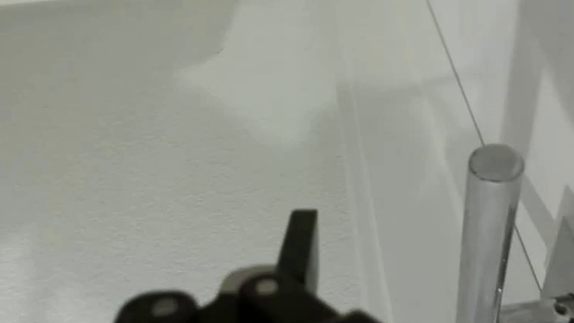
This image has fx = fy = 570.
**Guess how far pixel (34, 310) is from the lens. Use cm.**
55.5 cm

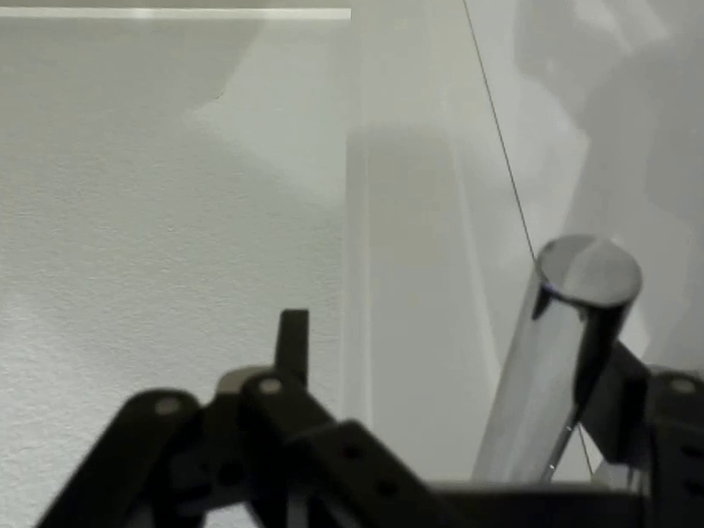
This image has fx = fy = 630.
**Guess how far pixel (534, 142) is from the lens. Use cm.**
41.2 cm

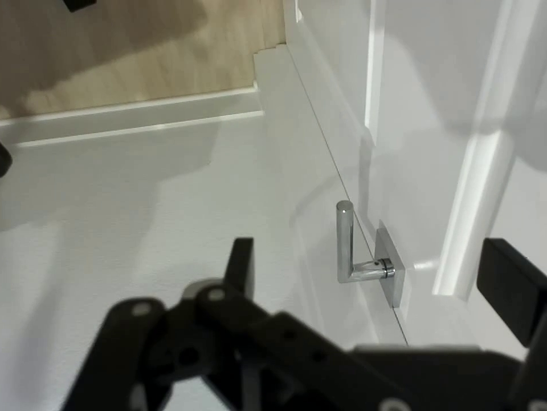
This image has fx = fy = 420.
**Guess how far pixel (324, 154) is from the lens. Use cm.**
78.2 cm

